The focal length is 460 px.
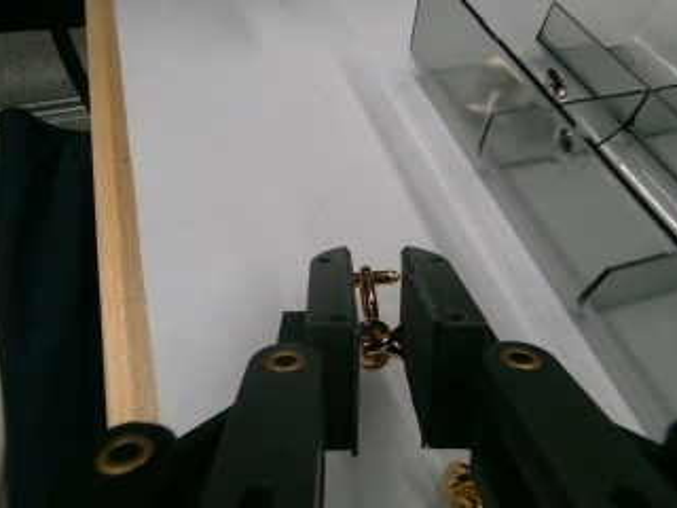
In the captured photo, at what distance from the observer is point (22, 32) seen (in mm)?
1352

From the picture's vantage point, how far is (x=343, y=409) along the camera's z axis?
74 mm

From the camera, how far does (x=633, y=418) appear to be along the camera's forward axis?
116 millimetres

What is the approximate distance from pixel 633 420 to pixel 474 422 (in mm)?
72

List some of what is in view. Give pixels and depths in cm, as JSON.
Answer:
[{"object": "gold cufflink", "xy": [371, 318], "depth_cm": 9.4}]

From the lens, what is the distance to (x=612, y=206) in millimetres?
102

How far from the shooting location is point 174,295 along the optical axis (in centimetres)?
12.8

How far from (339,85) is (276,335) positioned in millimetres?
112

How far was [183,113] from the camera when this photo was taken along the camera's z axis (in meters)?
0.171

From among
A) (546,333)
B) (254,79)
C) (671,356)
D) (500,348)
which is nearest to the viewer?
(500,348)

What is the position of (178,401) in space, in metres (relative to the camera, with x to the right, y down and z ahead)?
(-0.039, 0.036, 0.111)

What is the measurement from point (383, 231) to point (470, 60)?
6.0cm

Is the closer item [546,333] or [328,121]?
[546,333]

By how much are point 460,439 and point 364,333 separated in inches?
1.06

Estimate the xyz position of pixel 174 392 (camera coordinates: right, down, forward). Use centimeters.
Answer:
(-4.0, 3.4, 11.2)

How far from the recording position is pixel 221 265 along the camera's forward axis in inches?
5.28

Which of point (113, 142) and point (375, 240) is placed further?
point (113, 142)

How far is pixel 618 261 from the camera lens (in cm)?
10.6
